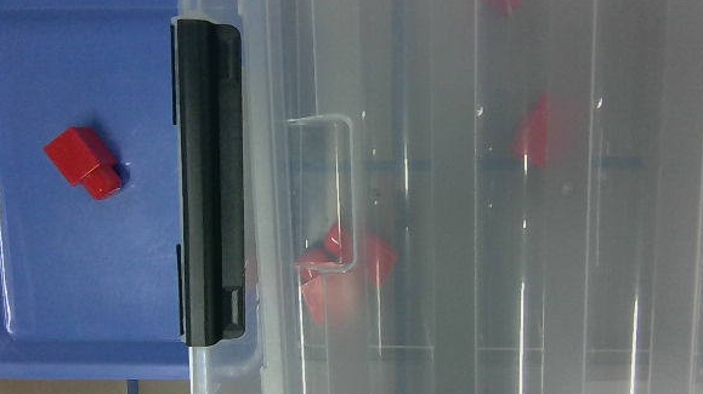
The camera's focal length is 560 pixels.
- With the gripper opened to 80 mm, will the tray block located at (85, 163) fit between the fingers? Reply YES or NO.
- YES
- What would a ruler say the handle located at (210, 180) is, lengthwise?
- About 173 mm
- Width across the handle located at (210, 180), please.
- About 32 mm
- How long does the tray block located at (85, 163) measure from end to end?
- About 60 mm
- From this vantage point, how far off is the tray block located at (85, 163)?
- About 444 mm
